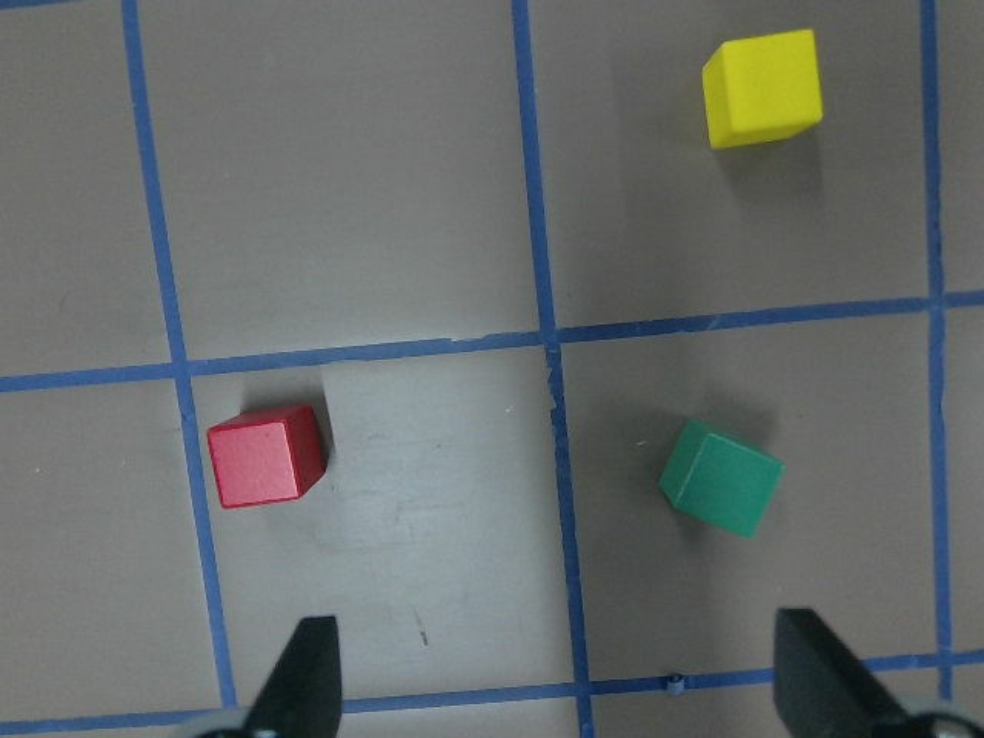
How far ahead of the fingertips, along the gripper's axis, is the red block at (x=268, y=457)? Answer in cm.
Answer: 25
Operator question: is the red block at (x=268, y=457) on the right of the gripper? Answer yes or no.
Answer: No.
